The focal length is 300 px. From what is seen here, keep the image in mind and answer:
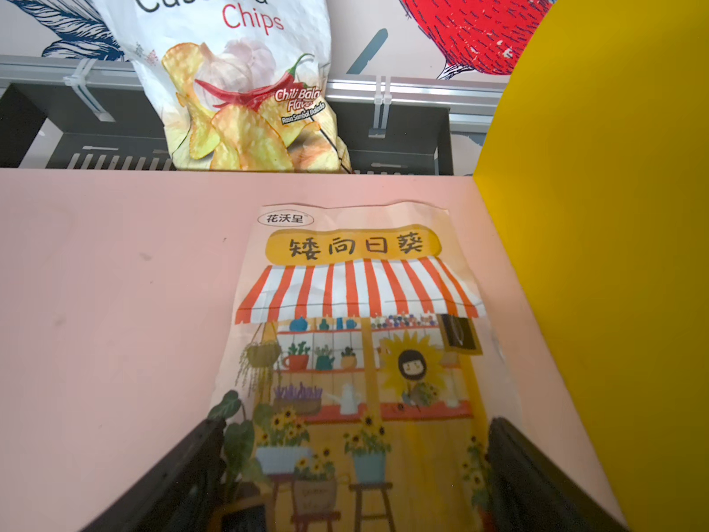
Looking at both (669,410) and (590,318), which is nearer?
(669,410)

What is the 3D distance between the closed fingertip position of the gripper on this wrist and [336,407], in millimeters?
11

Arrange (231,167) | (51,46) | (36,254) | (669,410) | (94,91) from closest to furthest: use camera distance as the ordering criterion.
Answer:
(669,410) → (36,254) → (231,167) → (94,91) → (51,46)

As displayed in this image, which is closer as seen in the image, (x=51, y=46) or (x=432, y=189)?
(x=432, y=189)

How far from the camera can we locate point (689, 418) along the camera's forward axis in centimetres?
7.5

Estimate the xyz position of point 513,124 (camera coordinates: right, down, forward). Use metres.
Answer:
(0.082, -0.068, 0.154)

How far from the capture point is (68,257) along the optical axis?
145 millimetres

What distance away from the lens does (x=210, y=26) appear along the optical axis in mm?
194

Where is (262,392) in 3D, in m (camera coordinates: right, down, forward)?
(-0.033, 0.042, 0.106)

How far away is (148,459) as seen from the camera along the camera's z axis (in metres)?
0.095

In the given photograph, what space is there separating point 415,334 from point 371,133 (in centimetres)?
22.6

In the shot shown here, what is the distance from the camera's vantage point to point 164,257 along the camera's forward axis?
148 millimetres

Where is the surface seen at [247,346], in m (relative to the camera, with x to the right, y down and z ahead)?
(-0.042, 0.030, 0.118)

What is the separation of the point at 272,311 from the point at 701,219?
13.4 centimetres

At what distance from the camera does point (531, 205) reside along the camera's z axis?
5.44 inches

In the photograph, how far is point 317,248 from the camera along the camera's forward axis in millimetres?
152

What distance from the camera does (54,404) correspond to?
0.339 ft

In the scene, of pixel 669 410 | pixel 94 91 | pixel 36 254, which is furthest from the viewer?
pixel 94 91

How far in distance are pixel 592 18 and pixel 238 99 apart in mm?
192

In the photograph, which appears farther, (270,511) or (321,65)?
(321,65)

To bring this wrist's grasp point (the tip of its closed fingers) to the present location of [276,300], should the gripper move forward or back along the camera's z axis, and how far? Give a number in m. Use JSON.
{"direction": "forward", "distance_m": 0.036}

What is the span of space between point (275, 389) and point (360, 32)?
0.316 meters

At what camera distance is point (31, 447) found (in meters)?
0.095

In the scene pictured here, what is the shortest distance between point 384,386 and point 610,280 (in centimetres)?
8.1

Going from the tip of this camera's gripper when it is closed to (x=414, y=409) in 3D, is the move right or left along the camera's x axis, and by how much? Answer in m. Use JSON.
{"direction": "right", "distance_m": 0.021}

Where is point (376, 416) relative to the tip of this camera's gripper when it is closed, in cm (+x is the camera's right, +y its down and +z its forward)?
(0.8, -0.2, 0.6)

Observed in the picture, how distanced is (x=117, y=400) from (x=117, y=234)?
0.089 m
